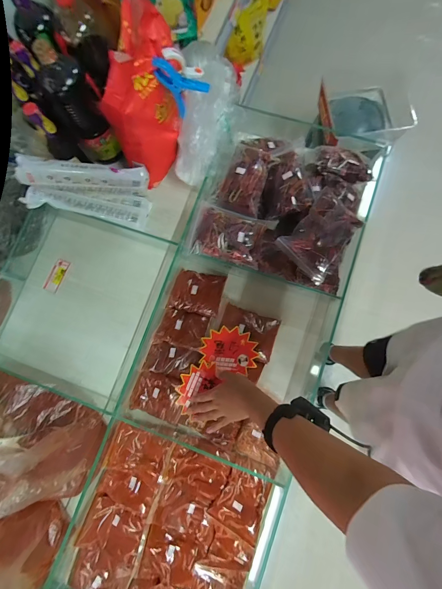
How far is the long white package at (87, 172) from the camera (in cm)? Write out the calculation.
Endpoints: (14, 169), (148, 183)
Physical size ≈ 31.7 cm
Apparent size = sqrt((148 - 14)^2 + (183 - 169)^2) = 135 px
Focal length ≈ 280 px
Distance from the camera = focal length * physical size / apparent size = 280 * 31.7 / 135 = 65.7 cm
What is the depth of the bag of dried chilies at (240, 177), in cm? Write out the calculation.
Endpoints: (251, 146), (235, 213)
Physical size ≈ 16.2 cm
Apparent size = sqrt((251 - 235)^2 + (213 - 146)^2) = 69 px
Distance from the camera = focal length * physical size / apparent size = 280 * 16.2 / 69 = 65.7 cm
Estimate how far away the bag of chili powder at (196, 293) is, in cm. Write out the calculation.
Endpoints: (172, 287), (221, 299)
Physical size ≈ 12.5 cm
Apparent size = sqrt((221 - 172)^2 + (299 - 287)^2) = 50 px
Distance from the camera = focal length * physical size / apparent size = 280 * 12.5 / 50 = 70.0 cm
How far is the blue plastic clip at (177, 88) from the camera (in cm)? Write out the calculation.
Endpoints: (154, 58), (182, 118)
Physical size ≈ 14.0 cm
Apparent size = sqrt((182 - 154)^2 + (118 - 58)^2) = 66 px
Distance from the camera = focal length * physical size / apparent size = 280 * 14.0 / 66 = 59.4 cm
